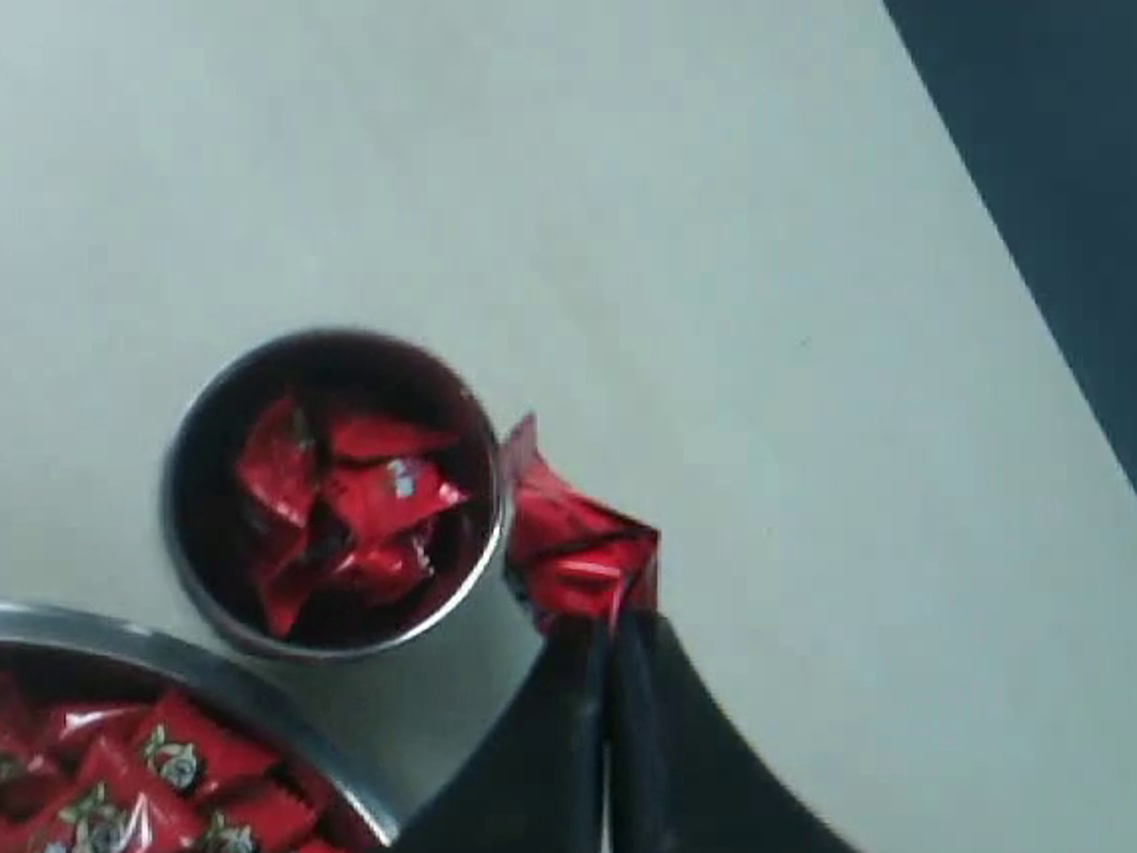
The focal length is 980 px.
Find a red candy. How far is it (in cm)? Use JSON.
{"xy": [182, 744], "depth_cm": 22.2}
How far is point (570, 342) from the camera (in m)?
0.301
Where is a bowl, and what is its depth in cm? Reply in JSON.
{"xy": [372, 364], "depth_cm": 21.3}
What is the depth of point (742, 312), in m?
0.325
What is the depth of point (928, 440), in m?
0.344
